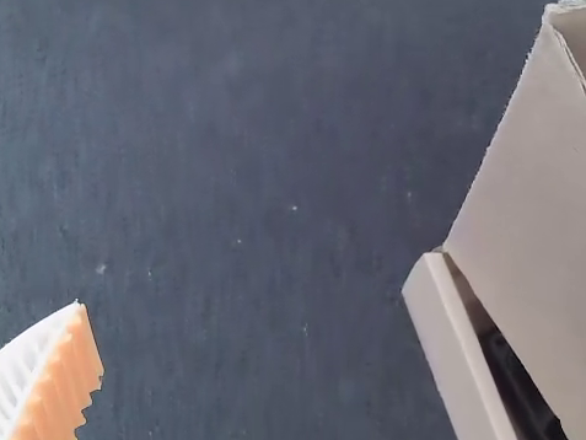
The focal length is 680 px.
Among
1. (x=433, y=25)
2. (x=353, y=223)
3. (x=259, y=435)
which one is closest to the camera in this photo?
(x=259, y=435)

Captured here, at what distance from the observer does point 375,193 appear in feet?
1.009

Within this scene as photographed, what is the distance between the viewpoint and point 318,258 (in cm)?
30.1

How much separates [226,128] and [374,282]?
0.328 feet

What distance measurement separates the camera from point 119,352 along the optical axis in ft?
0.964

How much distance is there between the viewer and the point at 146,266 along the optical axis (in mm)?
303

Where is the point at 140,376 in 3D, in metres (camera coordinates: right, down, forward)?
(-0.070, 0.070, 0.291)

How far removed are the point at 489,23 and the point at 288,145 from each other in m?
0.124

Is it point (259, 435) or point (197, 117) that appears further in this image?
point (197, 117)

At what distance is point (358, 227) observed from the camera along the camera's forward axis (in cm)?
30.3

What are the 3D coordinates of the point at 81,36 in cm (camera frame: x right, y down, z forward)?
(-11.7, -9.9, 33.9)

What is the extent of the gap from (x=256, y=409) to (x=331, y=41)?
181mm

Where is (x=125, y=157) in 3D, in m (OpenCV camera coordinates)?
(-0.082, -0.030, 0.318)

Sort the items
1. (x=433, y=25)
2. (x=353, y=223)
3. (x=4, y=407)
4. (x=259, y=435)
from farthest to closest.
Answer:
(x=433, y=25) → (x=353, y=223) → (x=259, y=435) → (x=4, y=407)

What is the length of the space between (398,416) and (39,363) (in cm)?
20.3

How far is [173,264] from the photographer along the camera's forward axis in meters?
0.303

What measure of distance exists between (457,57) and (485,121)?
37 mm

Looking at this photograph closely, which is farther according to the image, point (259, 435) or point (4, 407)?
point (259, 435)

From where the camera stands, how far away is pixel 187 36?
334mm

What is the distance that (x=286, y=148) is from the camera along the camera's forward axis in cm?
31.5

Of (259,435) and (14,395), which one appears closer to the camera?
(14,395)

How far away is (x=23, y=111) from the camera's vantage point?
12.94 inches

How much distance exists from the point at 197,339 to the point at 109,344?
0.138ft
